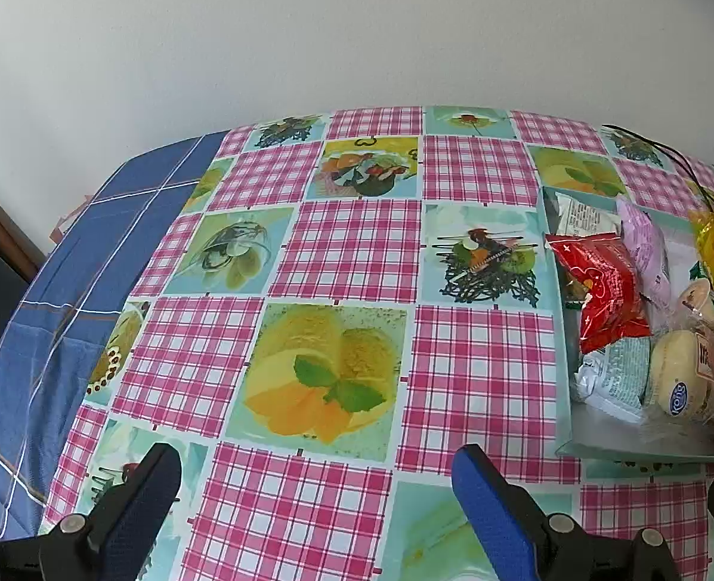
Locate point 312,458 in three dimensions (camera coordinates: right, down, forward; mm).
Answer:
(-27, 104, 211)

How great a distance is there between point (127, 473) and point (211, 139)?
1.697 ft

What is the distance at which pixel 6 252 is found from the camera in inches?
36.15

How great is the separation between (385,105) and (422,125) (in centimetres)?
9.4

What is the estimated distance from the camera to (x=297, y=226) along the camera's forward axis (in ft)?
1.16

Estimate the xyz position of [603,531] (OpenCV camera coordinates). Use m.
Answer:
(0.157, 0.133, 0.148)

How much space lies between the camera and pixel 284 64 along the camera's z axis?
1.551 feet

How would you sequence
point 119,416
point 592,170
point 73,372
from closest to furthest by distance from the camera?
point 119,416 → point 73,372 → point 592,170

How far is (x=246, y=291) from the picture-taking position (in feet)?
1.01

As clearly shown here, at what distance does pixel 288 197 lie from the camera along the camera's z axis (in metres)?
0.38

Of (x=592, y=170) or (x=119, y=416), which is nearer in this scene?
(x=119, y=416)

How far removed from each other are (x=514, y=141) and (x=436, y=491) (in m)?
0.39

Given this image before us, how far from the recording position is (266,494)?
0.649 ft

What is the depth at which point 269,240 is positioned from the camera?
0.35 meters

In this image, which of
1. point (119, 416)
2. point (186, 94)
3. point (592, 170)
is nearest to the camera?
point (119, 416)

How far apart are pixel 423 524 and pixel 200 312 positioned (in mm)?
247

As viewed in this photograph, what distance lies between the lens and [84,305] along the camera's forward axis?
1.147ft

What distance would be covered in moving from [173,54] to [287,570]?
27.72 inches

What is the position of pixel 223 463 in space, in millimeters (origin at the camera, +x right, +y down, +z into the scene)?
(-89, 115, 215)

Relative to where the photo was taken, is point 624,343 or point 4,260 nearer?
point 624,343

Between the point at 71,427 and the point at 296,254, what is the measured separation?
0.27 m

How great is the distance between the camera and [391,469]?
19.9 cm

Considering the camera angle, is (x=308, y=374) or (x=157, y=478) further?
(x=308, y=374)
